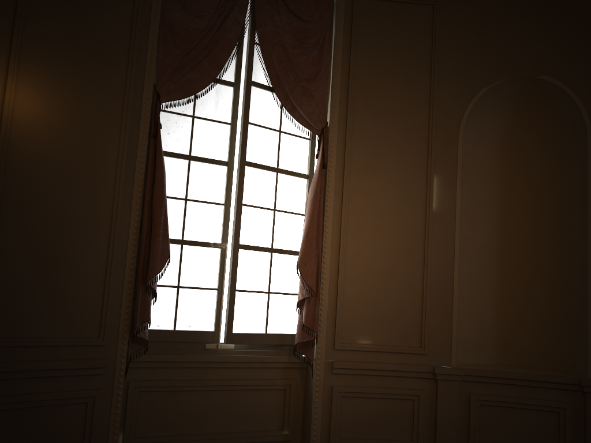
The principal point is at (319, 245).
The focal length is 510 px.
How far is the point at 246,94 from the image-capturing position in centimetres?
381

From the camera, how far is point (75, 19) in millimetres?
3105

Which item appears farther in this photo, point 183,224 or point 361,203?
point 361,203

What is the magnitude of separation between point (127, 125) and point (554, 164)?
3270mm

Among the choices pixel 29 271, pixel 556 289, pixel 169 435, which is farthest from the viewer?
pixel 556 289

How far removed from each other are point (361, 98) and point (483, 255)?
1633 millimetres

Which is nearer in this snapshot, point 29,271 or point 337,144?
point 29,271

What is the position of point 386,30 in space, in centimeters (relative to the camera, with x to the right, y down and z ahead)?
(54, -171, 408)

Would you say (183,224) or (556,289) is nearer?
(183,224)

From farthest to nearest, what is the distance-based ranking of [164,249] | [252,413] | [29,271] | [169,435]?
[252,413] → [169,435] → [164,249] → [29,271]

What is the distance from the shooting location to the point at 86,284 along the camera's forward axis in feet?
10.1

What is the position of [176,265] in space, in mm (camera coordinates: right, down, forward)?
(-1015, 146, 3637)

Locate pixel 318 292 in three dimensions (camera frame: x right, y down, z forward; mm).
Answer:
(-2, 341, 3713)

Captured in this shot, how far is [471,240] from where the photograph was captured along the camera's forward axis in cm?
421

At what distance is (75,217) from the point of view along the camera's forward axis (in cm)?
306

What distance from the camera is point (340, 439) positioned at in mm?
3699

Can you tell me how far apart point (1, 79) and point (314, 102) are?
2.05 m

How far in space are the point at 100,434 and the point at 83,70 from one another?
7.28 feet

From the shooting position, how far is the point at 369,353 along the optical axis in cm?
381

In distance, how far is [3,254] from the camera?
9.14 ft

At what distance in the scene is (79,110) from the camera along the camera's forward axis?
3101mm

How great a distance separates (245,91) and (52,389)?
237cm

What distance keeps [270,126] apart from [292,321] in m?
1.51
